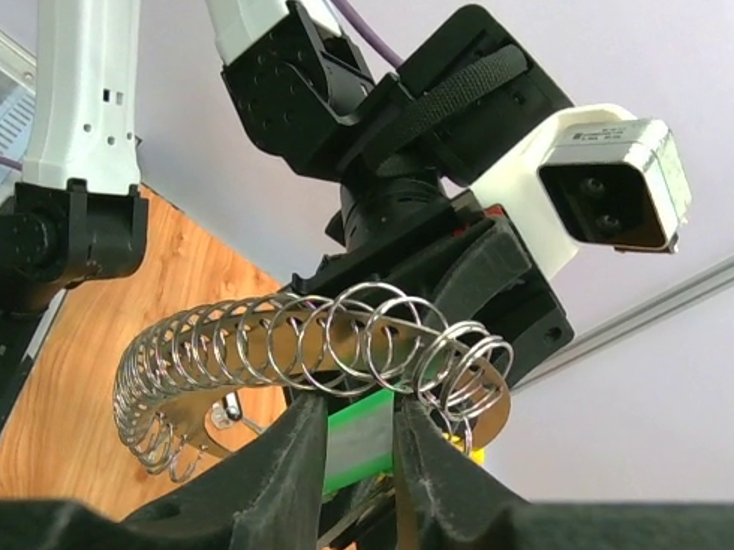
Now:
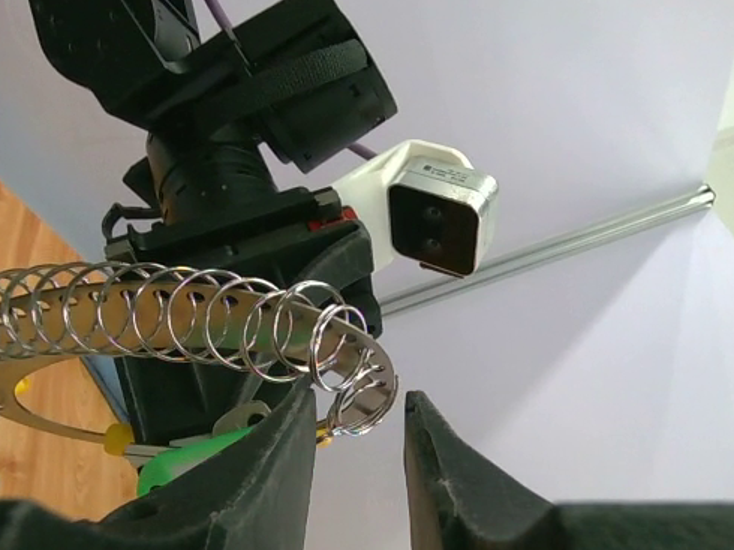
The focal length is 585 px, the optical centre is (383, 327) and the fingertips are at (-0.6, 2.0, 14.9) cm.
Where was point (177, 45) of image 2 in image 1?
[351, 99]
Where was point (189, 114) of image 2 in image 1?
[361, 157]
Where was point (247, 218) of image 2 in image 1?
[392, 240]
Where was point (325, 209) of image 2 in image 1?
[463, 212]
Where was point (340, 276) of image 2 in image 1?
[487, 279]
